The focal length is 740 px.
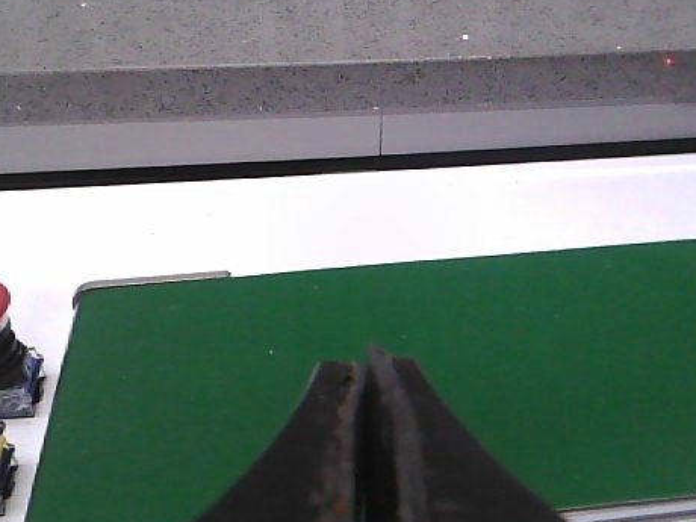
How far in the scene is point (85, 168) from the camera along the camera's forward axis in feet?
1.870

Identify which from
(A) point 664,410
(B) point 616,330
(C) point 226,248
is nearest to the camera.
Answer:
(A) point 664,410

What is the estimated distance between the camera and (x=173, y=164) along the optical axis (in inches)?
22.56

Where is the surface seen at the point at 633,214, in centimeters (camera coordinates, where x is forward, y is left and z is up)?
(54.0, -20.9, 3.4)

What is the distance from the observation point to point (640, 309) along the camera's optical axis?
372 millimetres

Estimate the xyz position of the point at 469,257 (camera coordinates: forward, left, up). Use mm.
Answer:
(401, -66, 2)

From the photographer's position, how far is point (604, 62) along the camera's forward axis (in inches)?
20.78

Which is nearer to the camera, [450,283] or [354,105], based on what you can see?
[450,283]

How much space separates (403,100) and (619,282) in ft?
0.740

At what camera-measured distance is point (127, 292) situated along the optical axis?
1.257 feet

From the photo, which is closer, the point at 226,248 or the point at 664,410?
the point at 664,410

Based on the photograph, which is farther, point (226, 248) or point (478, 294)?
point (226, 248)

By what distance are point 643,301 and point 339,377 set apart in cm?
30.2

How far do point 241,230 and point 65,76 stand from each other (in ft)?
0.514

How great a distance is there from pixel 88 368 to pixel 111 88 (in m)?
0.243

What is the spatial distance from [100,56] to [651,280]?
0.386m

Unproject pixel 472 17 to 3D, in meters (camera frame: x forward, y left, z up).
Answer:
(0.566, -0.096, 0.188)

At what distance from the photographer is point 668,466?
0.305 m

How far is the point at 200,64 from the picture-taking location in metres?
0.511

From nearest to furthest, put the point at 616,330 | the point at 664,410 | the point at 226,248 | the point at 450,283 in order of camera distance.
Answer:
the point at 664,410
the point at 616,330
the point at 450,283
the point at 226,248

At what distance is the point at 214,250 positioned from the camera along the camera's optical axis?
0.514 metres

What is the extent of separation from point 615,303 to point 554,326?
3.7cm

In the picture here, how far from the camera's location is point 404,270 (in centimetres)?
39.5
